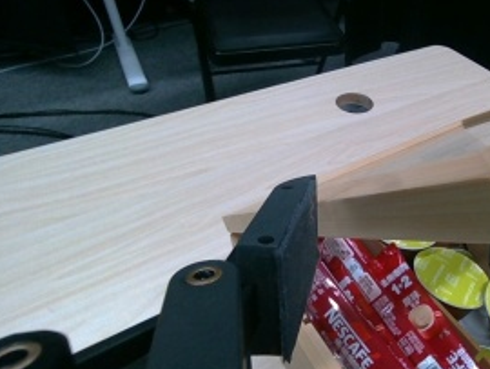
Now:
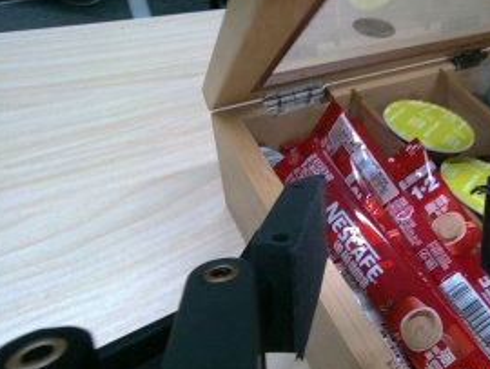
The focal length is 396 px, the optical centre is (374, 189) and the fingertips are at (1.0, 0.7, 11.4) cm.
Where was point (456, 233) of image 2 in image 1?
[427, 321]
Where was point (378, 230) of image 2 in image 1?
[367, 325]
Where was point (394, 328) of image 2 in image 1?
out of view
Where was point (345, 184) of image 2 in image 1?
[340, 289]
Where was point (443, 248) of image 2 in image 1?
[418, 335]
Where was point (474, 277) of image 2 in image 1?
[443, 356]
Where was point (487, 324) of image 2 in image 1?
out of view
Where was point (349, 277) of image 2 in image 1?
[348, 365]
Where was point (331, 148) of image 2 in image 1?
[326, 253]
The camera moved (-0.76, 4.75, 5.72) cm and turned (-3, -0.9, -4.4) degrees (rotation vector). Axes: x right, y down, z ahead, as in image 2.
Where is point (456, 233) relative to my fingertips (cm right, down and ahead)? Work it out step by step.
In image 1: (427, 321)
Lens distortion: small
Corrected for the turn = (427, 321) rotated by (3, 0.9, 4.4) degrees = (423, 302)
Shift in y = 302 - 233 = 69 px
Pixels from centre = 302 - 189 = 113 px
Depth = (focal length * move down - pixels from centre * move ahead) / shift = (396 * 4.75 - 113 * 5.72) / 69 = (1881 - 646.36) / 69 = 1234.64 / 69 = 17.9 cm
Right of the camera = (x - centre x) * depth / focal length = (456 - 374) * 17.9 / 396 = 3.7 cm
Down from the camera = (y - centre y) * depth / focal length = (233 - 189) * 17.9 / 396 = 2.0 cm
Offset = (right, down, depth) - fingertips = (3.7, 2.0, 17.9) - (1.0, 0.7, 11.4) = (2.7, 1.3, 6.5) cm
Between the fingers? no
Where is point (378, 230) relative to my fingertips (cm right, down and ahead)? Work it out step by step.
In image 1: (367, 325)
Lens distortion: small
Corrected for the turn = (367, 325) rotated by (3, 0.9, 4.4) degrees = (364, 302)
Shift in y = 302 - 230 = 72 px
Pixels from centre = 302 - 189 = 113 px
Depth = (focal length * move down - pixels from centre * move ahead) / shift = (396 * 4.75 - 113 * 5.72) / 72 = (1881 - 646.36) / 72 = 1234.64 / 72 = 17.1 cm
Right of the camera = (x - centre x) * depth / focal length = (378 - 374) * 17.1 / 396 = 0.2 cm
Down from the camera = (y - centre y) * depth / focal length = (230 - 189) * 17.1 / 396 = 1.8 cm
Offset = (right, down, depth) - fingertips = (0.2, 1.8, 17.1) - (1.0, 0.7, 11.4) = (-0.8, 1.1, 5.7) cm
Between the fingers? no
